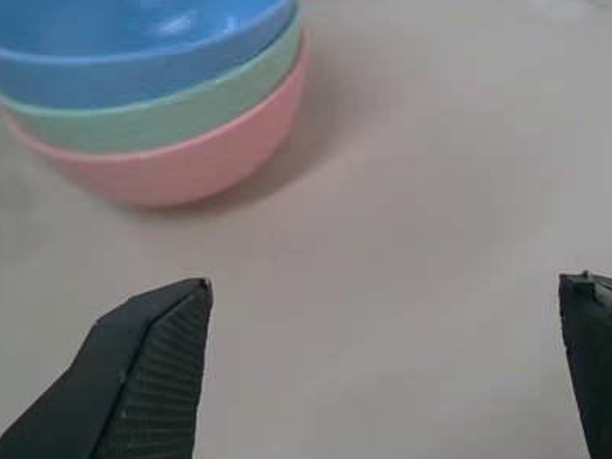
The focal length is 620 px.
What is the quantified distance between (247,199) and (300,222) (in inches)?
1.13

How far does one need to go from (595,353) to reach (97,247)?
22.9 cm

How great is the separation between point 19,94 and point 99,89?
0.035 m

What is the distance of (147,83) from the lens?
21.1 centimetres

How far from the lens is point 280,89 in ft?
0.791

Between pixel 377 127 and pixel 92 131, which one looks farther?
pixel 377 127

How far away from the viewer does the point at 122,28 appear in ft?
0.977

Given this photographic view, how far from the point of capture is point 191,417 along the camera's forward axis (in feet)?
0.296

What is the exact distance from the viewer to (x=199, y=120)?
0.739ft

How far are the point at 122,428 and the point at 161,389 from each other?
0.040ft

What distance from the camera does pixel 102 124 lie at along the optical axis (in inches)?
8.65

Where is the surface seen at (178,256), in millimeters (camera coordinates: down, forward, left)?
(12, 261, 53)

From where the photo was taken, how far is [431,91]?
0.313m

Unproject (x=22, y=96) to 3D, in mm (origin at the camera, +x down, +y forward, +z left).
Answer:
(-48, 224, 101)

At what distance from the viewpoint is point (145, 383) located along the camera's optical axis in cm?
7.2

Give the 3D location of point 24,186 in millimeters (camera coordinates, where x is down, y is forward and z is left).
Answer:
(-21, 307, 138)

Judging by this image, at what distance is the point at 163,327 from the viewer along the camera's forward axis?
0.080m

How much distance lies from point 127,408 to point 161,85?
0.164m

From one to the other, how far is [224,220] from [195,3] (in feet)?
0.361
